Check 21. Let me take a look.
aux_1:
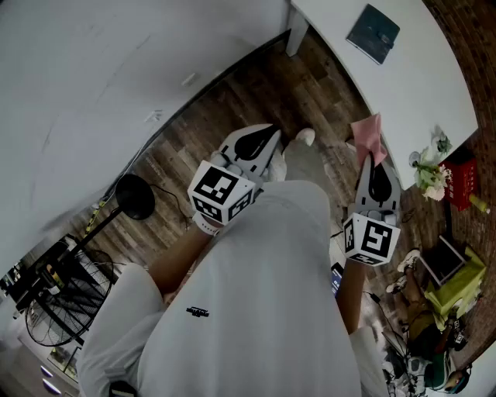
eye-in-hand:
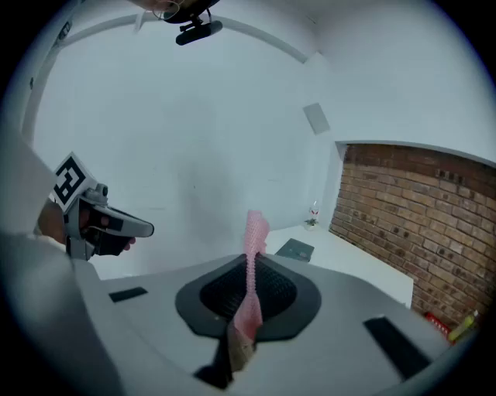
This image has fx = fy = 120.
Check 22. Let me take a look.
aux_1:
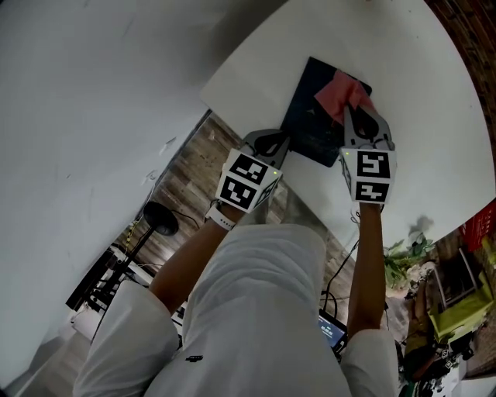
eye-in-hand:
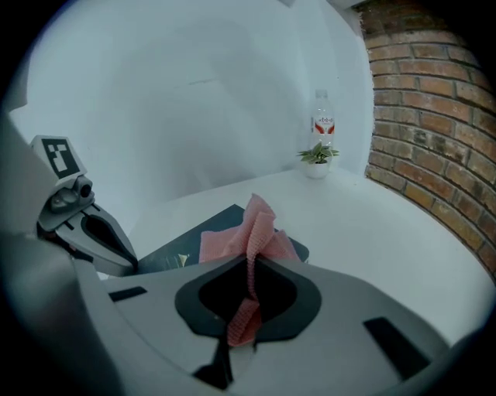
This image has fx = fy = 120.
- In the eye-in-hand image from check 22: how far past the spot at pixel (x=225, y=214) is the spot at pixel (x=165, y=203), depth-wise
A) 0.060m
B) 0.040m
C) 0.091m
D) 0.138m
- C
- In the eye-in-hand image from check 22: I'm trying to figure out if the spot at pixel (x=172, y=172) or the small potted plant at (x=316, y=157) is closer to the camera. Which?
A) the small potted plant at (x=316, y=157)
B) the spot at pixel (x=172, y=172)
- A
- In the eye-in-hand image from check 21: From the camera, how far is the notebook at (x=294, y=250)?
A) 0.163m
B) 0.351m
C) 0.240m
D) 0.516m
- D
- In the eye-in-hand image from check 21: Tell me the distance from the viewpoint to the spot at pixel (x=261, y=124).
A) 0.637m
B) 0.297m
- A
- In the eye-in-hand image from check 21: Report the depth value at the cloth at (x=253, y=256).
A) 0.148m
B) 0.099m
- B
